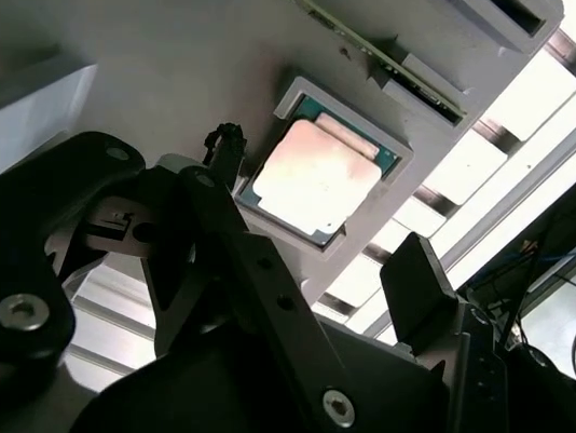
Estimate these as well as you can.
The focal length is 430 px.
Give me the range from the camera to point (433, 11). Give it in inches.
About 6.2 inches from the camera.
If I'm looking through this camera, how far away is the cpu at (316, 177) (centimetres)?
Maybe 17.5 centimetres.
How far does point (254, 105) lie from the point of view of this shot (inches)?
Looks like 7.0 inches.
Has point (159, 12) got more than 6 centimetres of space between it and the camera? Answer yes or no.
Yes
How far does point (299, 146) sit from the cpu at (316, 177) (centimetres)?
About 1.5 centimetres, straight-line.
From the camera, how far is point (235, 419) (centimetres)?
About 6.4 centimetres from the camera.
